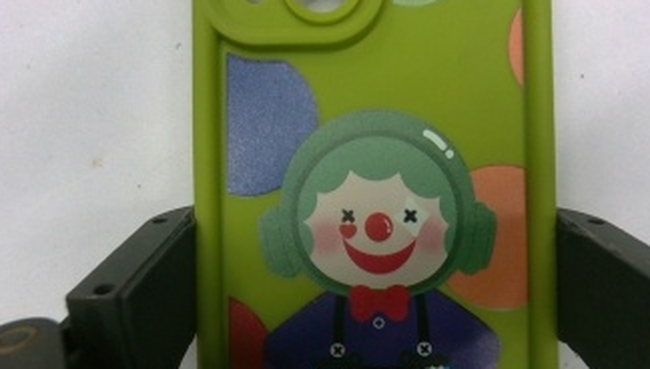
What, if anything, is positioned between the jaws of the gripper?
A green phone case.

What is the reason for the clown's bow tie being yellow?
The bow tie is red, not yellow.

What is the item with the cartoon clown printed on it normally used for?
It is normally used to protect a mobile phone from scratches and impacts.

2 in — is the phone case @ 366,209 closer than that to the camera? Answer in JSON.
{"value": false}

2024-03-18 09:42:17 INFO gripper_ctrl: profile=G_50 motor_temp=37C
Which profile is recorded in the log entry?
G_50

